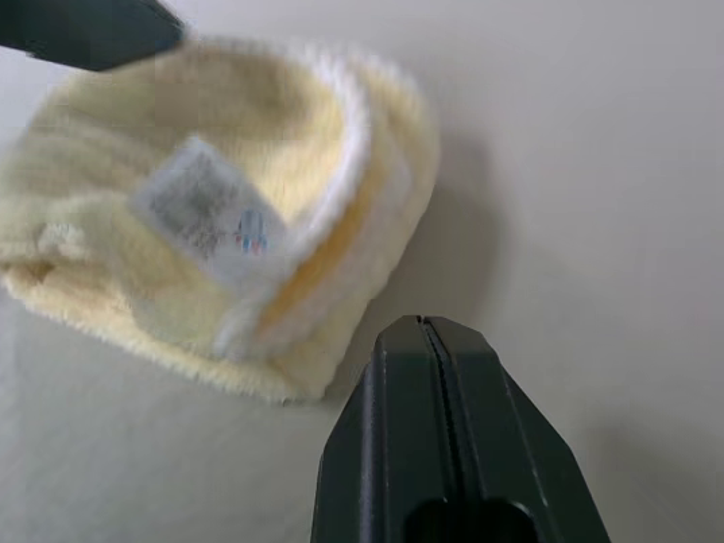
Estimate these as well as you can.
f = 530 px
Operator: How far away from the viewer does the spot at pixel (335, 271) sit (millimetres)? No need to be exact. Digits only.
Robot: 132
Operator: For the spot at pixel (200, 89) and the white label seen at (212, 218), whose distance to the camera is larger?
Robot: spot at pixel (200, 89)
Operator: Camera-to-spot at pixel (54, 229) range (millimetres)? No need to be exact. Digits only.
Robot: 135
